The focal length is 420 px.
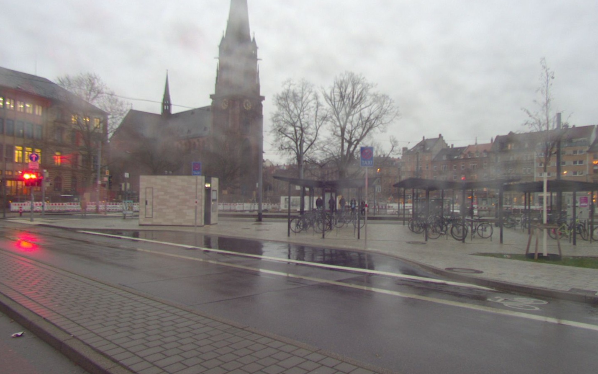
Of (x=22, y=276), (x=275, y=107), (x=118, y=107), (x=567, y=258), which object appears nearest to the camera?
(x=22, y=276)

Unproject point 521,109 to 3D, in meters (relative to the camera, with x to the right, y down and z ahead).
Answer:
(6.82, -2.32, 12.57)

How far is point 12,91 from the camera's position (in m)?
73.1

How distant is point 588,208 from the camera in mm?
24201

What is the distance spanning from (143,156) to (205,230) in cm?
4968

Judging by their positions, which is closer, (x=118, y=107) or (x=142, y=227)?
(x=142, y=227)

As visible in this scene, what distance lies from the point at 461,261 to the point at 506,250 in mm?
5417

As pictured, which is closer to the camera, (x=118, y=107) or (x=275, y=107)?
(x=275, y=107)

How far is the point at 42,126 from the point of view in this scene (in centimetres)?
7942

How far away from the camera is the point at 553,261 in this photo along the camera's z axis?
11364mm

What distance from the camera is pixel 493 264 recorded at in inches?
406

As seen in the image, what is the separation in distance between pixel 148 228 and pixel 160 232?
376 cm

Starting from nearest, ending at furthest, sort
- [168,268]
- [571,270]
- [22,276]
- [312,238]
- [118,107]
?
[22,276] → [571,270] → [312,238] → [168,268] → [118,107]

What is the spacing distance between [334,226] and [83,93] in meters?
55.7

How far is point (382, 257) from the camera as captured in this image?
11338 mm

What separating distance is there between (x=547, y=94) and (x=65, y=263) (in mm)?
13786

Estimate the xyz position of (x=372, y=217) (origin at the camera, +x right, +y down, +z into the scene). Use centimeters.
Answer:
(695, 275, 3899)

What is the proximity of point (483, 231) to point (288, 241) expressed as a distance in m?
9.16

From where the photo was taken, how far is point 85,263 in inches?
381

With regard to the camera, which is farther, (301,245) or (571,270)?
(301,245)

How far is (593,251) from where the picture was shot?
1434 cm

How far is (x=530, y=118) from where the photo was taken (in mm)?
12493

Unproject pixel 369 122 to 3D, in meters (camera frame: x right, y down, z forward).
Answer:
(10.61, -9.39, 62.00)
